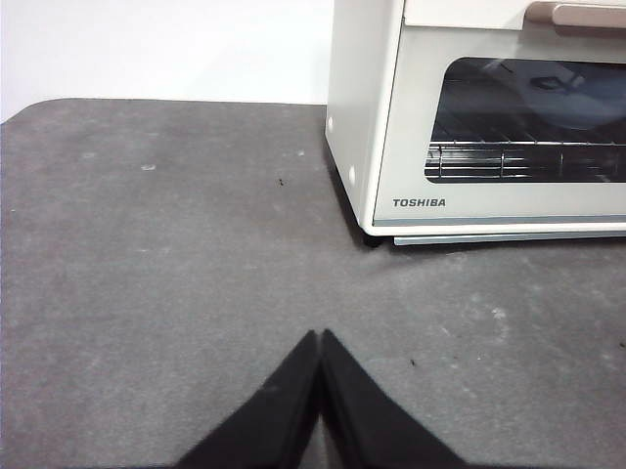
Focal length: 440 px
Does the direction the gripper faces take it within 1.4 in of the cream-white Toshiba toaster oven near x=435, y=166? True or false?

false

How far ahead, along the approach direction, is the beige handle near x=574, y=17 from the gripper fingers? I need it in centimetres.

About 16.4 cm.

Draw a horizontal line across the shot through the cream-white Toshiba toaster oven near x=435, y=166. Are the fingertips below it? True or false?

True.

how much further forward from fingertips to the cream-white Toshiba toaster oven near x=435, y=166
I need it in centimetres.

About 21.2 cm along the axis.

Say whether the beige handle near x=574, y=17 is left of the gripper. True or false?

false

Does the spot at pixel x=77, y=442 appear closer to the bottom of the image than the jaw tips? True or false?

True.

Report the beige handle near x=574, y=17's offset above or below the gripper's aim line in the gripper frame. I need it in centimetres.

Move the gripper 9.8 cm up.

